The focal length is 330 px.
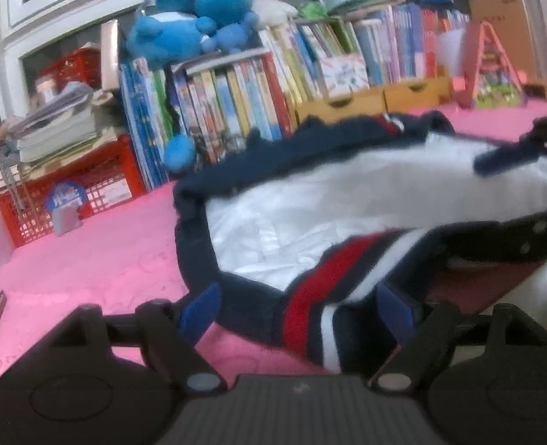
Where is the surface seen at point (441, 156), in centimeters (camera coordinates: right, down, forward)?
(21.6, -8.4, 37.3)

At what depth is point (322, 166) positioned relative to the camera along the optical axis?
463 millimetres

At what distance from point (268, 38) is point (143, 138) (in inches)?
14.96

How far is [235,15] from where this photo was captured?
25.02 inches

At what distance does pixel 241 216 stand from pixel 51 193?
1.658ft

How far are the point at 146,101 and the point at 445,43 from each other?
0.796 meters

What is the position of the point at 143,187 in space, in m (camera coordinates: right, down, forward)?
(-0.279, -0.072, 0.652)

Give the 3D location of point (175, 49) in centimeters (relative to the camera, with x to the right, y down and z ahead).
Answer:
(-22.0, -37.0, 61.2)

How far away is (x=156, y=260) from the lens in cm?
34.7

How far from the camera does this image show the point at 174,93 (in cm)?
64.5

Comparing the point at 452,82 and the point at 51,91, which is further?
the point at 452,82

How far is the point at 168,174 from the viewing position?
0.667m

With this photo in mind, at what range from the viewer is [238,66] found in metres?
0.679

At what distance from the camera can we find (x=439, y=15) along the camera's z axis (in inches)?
27.68

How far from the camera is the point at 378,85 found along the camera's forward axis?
29.80 inches

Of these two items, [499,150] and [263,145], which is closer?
[499,150]

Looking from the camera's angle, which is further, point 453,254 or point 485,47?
point 485,47

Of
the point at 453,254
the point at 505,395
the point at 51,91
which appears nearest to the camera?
the point at 505,395

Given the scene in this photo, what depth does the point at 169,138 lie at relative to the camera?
0.654 metres

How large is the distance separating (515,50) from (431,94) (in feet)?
0.974

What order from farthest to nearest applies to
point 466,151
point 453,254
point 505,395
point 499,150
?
point 466,151, point 499,150, point 453,254, point 505,395

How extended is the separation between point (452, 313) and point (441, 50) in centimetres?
93.4

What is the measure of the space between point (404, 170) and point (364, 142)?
149 mm
